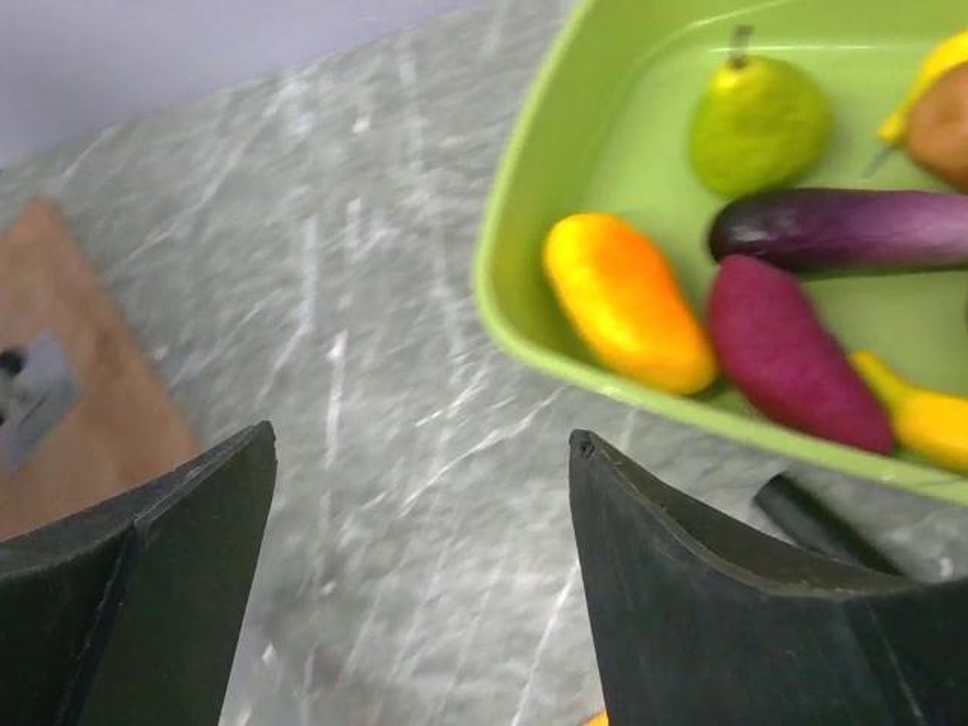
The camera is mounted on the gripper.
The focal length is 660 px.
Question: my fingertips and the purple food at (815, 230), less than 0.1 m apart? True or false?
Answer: false

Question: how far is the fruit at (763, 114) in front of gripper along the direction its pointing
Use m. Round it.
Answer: 0.22 m

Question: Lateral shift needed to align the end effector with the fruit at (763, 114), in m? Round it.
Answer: right 0.16 m

